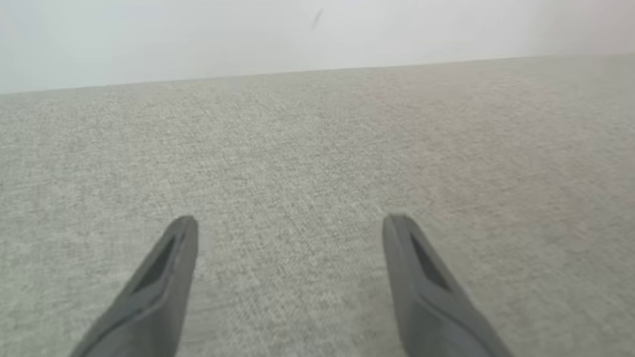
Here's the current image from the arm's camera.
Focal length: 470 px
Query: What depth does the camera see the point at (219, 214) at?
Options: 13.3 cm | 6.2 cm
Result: 13.3 cm
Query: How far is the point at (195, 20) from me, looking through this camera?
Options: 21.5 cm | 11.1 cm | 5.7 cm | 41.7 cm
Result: 41.7 cm
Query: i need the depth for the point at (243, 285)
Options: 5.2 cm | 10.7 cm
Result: 10.7 cm
